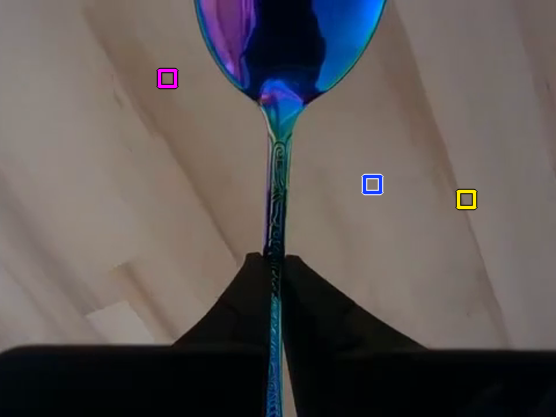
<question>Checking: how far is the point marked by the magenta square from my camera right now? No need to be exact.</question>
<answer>20 cm</answer>
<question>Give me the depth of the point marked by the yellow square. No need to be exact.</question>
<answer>22 cm</answer>
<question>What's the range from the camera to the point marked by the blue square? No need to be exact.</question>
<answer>22 cm</answer>
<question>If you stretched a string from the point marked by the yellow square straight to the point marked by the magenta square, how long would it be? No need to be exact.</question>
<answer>18 cm</answer>
